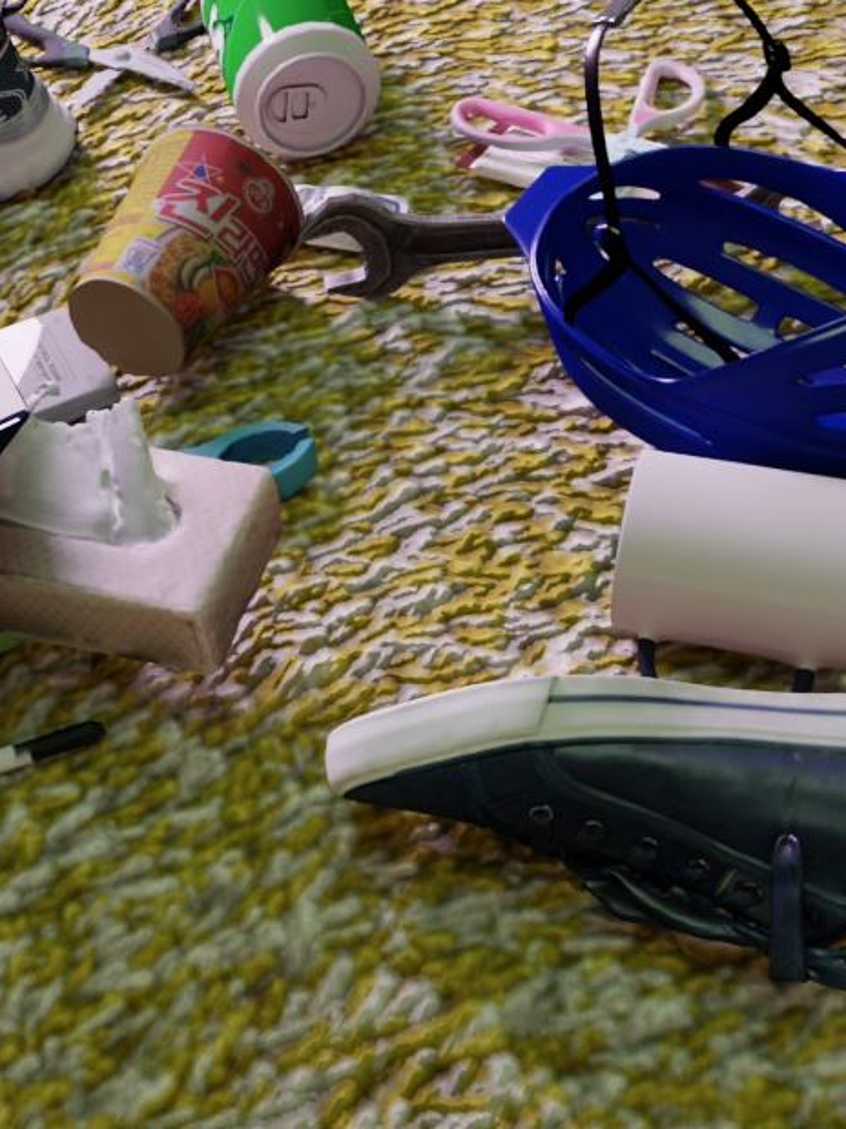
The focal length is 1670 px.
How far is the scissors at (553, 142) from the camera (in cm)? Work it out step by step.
Opposite edges: (457, 135), (706, 85)
Actual span parallel to the image plane ~ 14.6 cm
Span in pixels = sqrt((706 - 457)**2 + (135 - 85)**2) = 254 px
Depth = focal length * actual span / span in pixels = 1670 * 14.6 / 254 = 96.0 cm
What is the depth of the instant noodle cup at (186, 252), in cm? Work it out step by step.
Opposite edges: (264, 153), (83, 341)
Actual span parallel to the image plane ~ 13.8 cm
Span in pixels = sqrt((264 - 83)**2 + (341 - 153)**2) = 261 px
Depth = focal length * actual span / span in pixels = 1670 * 13.8 / 261 = 88.3 cm
